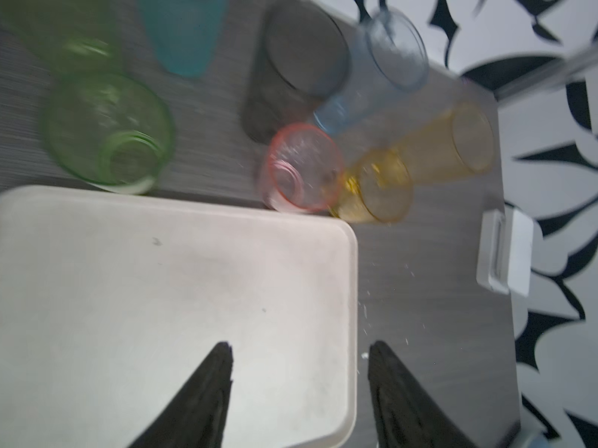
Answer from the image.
How far is the spot at pixel (130, 334) from where the picture was taken? About 24.2 centimeters from the camera.
Which is further into the scene, the spot at pixel (476, 397) or the spot at pixel (353, 331)? The spot at pixel (476, 397) is the more distant one.
Range to the spot at pixel (560, 400)? The spot at pixel (560, 400) sits about 50.1 centimeters away.
Which has the lower depth value, the spot at pixel (276, 101) or the spot at pixel (472, 290)? The spot at pixel (276, 101) sits closer.
Using depth, how far is the spot at pixel (476, 397) from the spot at pixel (560, 400)? It's about 19.1 centimeters.
From where this photo was taken, how far away is the spot at pixel (61, 389)? The spot at pixel (61, 389) sits about 21.7 centimeters away.
Length of the straight line joining the spot at pixel (130, 334) and the spot at pixel (276, 101)? 24.9 centimeters or so.
